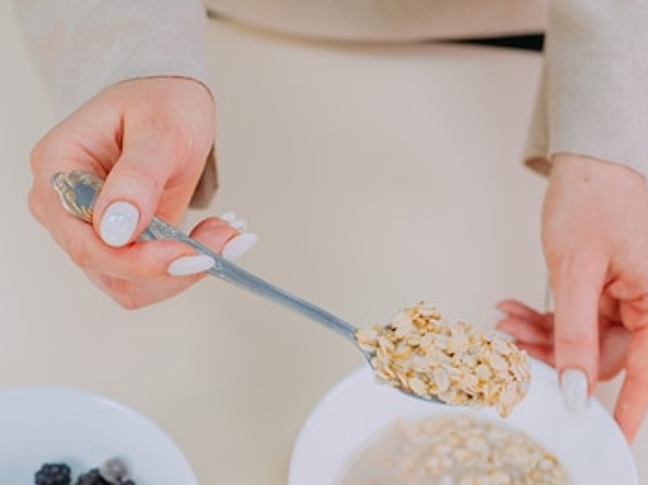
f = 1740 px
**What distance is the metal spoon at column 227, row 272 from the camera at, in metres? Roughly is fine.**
Around 0.67 m.

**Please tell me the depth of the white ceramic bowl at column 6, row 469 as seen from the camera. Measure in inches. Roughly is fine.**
It's roughly 30 in from the lens.

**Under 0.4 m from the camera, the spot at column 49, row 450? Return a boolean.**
false

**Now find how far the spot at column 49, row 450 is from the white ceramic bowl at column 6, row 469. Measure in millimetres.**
20 mm or so.

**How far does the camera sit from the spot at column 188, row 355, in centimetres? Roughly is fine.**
About 81 cm from the camera.

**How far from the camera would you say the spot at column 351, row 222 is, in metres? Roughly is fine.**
Approximately 0.86 m.

